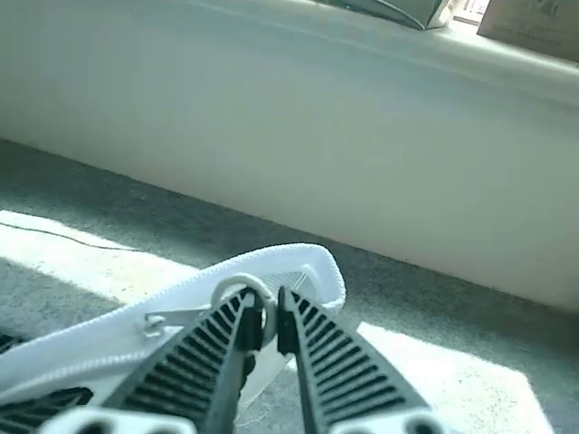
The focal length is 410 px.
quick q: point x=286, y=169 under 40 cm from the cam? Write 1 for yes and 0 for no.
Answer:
0
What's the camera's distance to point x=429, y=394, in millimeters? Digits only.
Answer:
371
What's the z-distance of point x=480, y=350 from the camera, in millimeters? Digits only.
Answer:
431
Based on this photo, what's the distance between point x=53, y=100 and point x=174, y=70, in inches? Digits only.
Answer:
7.5
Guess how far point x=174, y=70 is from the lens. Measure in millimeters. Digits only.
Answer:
481
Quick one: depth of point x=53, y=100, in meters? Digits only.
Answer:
0.543
